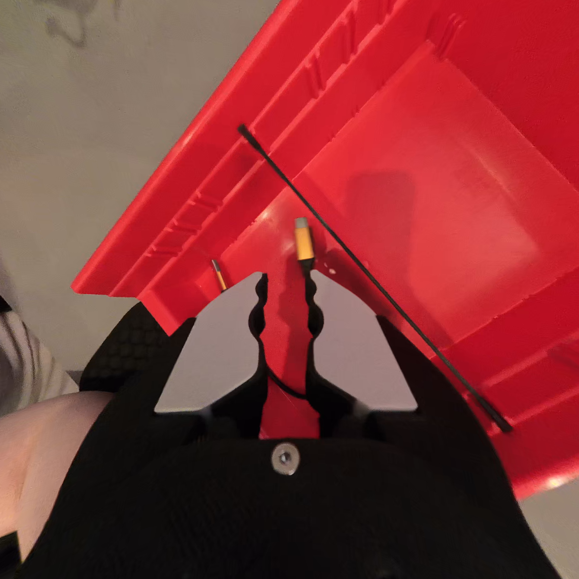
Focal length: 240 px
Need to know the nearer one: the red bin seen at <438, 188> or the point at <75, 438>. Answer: the red bin seen at <438, 188>
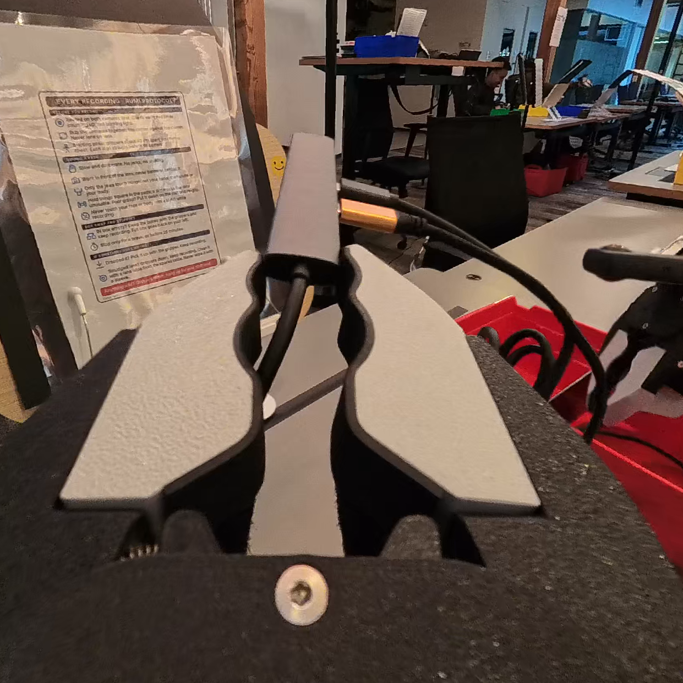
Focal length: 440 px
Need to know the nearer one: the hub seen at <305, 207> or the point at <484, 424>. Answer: the point at <484, 424>
